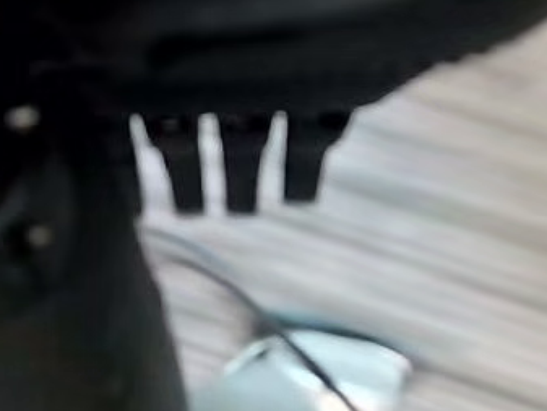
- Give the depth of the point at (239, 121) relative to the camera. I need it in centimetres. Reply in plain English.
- In this image, the depth of the point at (239, 121) is roughly 11.4 cm.
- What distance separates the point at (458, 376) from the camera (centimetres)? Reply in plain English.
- The point at (458, 376) appears at a camera distance of 55.5 cm.
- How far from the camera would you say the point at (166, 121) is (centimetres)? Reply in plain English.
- The z-distance from the camera to the point at (166, 121) is 10.1 cm.
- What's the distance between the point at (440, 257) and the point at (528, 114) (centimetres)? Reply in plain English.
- Between the point at (440, 257) and the point at (528, 114), the distance is 20.3 cm.
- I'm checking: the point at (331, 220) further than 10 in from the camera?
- yes
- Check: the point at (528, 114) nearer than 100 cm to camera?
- yes
